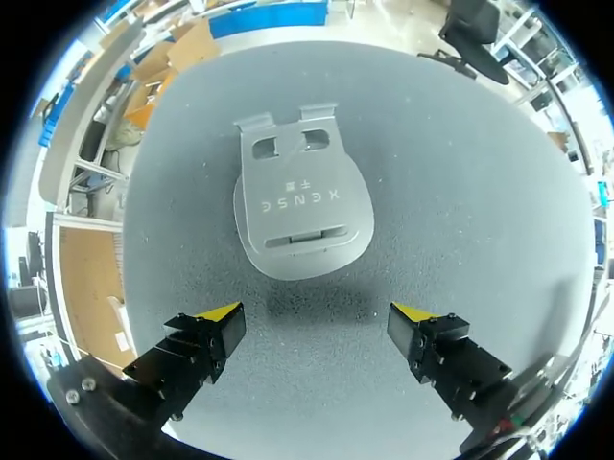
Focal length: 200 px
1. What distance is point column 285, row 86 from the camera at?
13.0 cm.
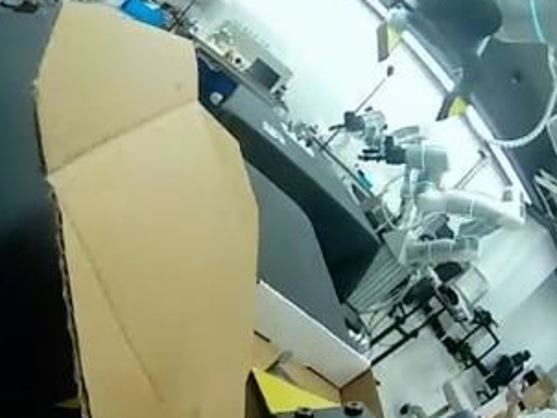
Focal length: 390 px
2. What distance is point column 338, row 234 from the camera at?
131.7 cm.
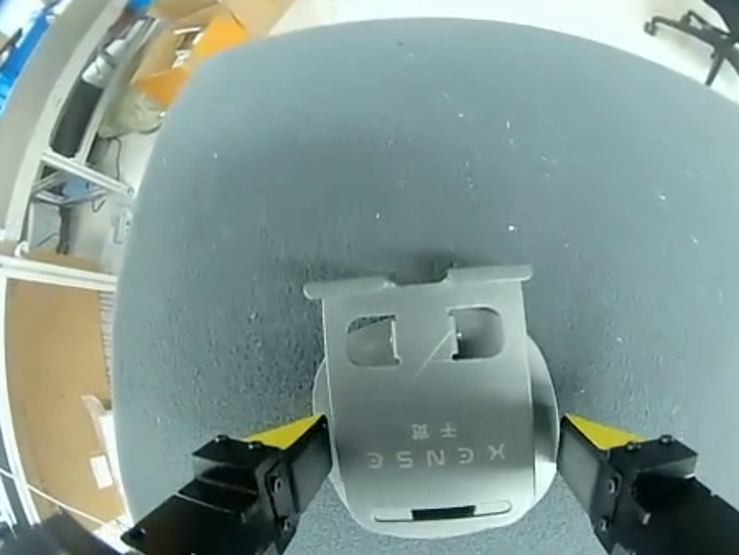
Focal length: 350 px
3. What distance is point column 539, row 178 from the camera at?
11.5 cm.
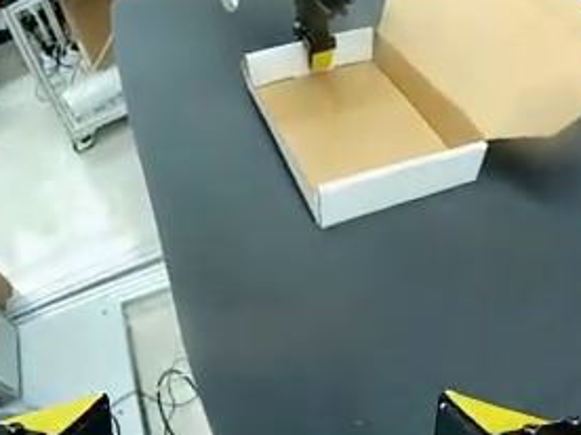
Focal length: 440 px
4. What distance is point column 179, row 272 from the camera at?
31.3 cm.
